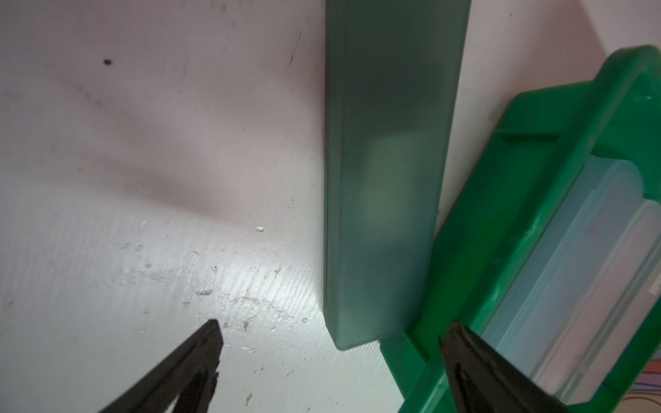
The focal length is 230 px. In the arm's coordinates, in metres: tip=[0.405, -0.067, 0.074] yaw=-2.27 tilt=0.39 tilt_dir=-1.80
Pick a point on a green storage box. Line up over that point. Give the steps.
Green storage box: pixel (600, 116)
Spot straight below the gripper: (299, 258)
Error right in the image ≈ 0.142 m
Error up in the image ≈ 0.079 m
Image right, in the arm's axes = (cos(yaw), sin(yaw)) = (cos(-2.27), sin(-2.27)) = (-0.644, -0.765)
Image up, in the arm's axes = (-sin(yaw), cos(yaw)) = (0.765, -0.644)
Move = error right × image right + error up × image up = 0.142 × (-0.644, -0.765) + 0.079 × (0.765, -0.644) = (-0.031, -0.160) m
Target = tip + move = (0.405, -0.067) + (-0.031, -0.160) = (0.374, -0.227) m
Length of the move = √((-0.031)² + (-0.160)²) = 0.163 m
Lined up to begin with (within 0.02 m)? 0.163 ≥ 0.02, so no
